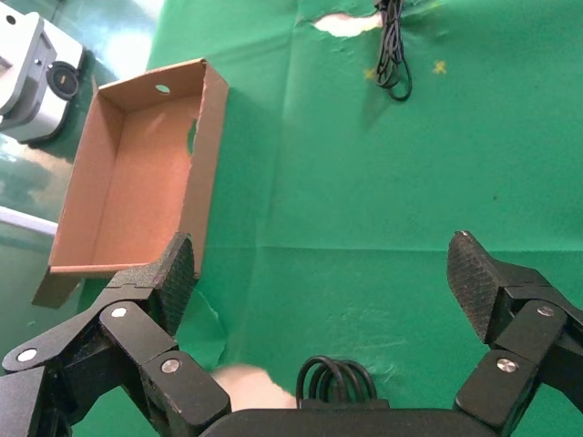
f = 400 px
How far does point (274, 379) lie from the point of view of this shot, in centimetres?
The camera is 34.3 cm from point (274, 379).
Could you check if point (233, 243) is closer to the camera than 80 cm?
Yes.
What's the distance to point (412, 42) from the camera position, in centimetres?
Depth: 38.2 cm.
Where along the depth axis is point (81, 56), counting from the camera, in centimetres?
Depth: 249.3 cm.
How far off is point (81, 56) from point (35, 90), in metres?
0.417 m or so.
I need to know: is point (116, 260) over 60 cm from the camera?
No.
